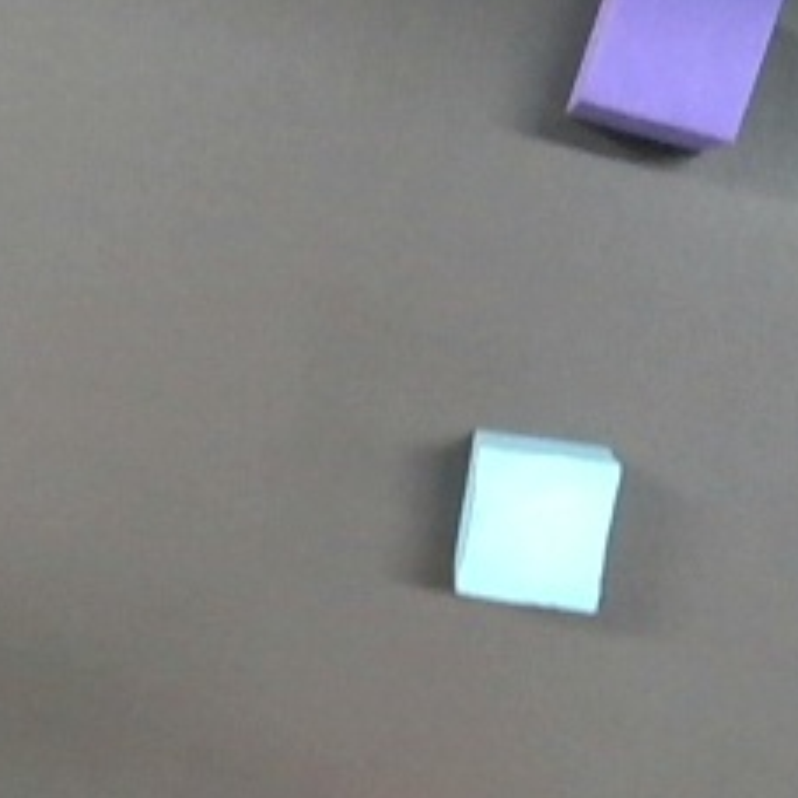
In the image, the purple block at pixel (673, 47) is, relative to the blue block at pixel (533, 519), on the right.
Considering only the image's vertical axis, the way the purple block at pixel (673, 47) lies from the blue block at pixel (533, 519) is up.
